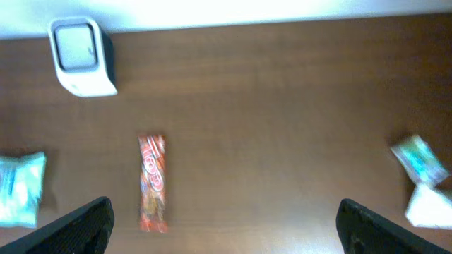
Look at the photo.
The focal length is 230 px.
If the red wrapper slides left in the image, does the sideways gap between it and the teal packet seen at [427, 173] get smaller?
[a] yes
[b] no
[b] no
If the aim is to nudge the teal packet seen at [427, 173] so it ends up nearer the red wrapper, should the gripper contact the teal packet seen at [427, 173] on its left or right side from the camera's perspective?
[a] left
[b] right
[b] right
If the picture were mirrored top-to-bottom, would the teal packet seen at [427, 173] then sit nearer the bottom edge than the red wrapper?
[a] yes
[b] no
[a] yes
